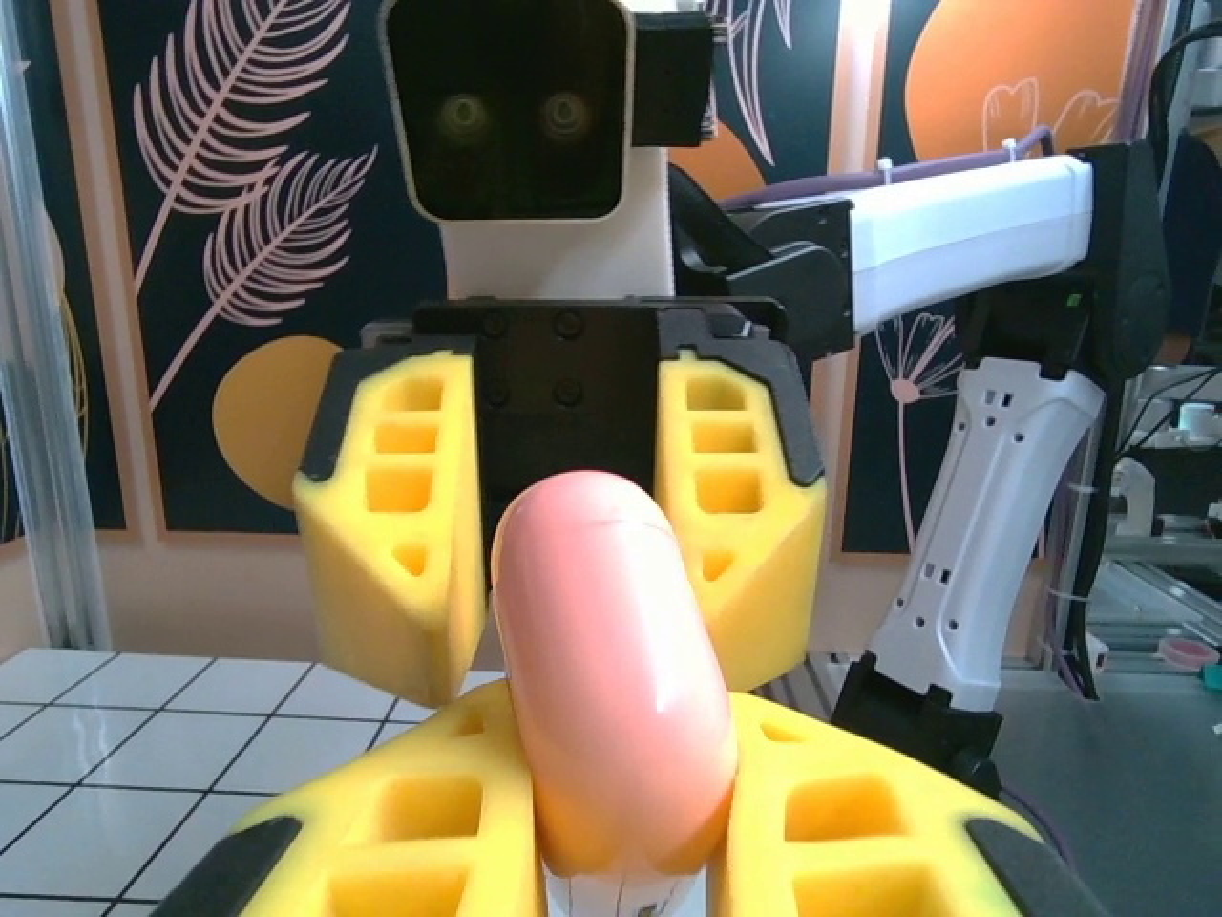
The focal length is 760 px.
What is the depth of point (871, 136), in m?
0.685
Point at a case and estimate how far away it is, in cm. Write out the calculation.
Position in the image: (615, 669)
Endpoints: (515, 713), (721, 672)
Span in the image = √((721 − 515)² + (713 − 672)²) = 210 px
Physical span ≈ 2.0 cm
Depth = focal length × physical span / span in the image = 760 × 2.0 / 210 = 7.2 cm
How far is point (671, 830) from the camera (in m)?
0.063
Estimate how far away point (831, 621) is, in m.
0.779
